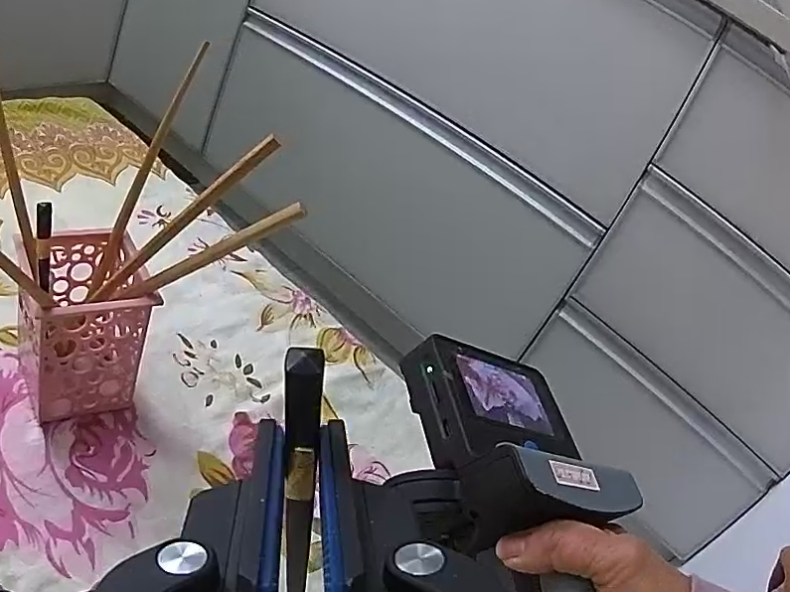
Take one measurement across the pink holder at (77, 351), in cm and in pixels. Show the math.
Actual size ≈ 12.1 cm
Opposite edges: (90, 229), (90, 413)
Size in pixels = 413 − 229 = 184 px
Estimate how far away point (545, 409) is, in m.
0.296
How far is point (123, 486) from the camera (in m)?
0.355
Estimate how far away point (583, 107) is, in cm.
72.3
